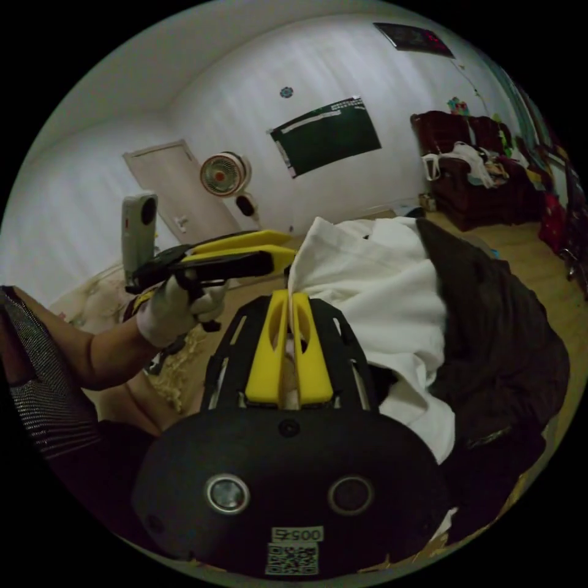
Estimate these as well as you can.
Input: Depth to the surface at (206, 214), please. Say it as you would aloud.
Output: eight feet
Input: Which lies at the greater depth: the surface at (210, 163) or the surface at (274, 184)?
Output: the surface at (274, 184)
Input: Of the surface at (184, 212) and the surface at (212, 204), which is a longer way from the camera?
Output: the surface at (212, 204)
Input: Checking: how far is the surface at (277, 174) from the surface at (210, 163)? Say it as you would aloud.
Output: five feet
